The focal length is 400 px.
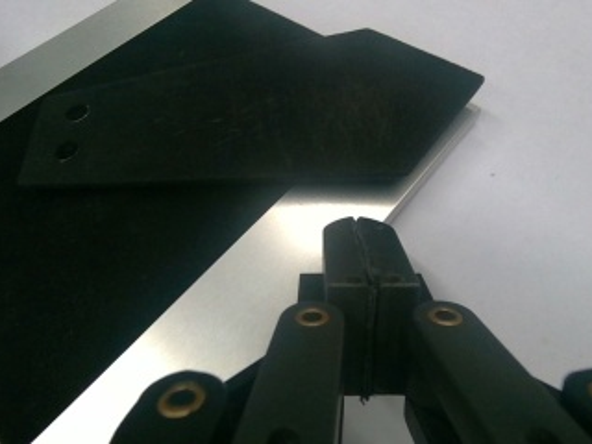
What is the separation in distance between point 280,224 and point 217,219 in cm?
1.6

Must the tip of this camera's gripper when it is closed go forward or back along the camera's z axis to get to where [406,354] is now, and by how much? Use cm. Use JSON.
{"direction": "back", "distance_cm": 3.8}

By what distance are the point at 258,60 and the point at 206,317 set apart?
9.5cm

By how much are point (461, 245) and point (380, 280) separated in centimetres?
5.5

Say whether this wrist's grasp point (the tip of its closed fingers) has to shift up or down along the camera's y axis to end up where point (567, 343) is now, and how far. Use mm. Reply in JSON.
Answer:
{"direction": "down", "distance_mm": 25}

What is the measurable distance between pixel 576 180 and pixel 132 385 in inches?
5.71

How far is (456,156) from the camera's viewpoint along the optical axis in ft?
0.437

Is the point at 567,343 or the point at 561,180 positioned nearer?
the point at 567,343

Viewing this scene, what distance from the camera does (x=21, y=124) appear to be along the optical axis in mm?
143

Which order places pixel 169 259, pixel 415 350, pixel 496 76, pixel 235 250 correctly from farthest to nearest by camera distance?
1. pixel 496 76
2. pixel 235 250
3. pixel 169 259
4. pixel 415 350

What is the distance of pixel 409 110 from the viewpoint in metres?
0.133

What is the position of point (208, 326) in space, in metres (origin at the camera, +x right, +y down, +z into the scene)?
(-0.023, 0.028, 0.109)

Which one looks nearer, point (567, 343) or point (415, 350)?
point (415, 350)

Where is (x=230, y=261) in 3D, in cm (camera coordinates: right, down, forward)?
(-1.9, 1.1, 11.7)

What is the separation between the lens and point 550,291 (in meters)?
0.108

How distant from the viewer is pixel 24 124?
143mm

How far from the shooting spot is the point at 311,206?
10.8cm

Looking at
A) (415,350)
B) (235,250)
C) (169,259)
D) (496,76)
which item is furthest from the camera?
(496,76)

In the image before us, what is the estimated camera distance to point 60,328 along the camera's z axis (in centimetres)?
11.2

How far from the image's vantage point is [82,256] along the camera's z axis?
0.100m

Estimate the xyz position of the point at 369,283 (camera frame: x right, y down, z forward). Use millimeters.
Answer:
(14, 11, 73)

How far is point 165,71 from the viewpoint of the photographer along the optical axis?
0.491 feet

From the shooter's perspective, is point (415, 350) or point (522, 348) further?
point (522, 348)

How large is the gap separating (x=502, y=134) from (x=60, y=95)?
15.5 centimetres

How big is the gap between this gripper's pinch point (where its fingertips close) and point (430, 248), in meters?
0.025

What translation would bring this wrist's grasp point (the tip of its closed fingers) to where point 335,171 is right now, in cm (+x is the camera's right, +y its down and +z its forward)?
(-0.5, -2.1, 0.0)

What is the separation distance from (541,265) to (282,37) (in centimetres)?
12.8
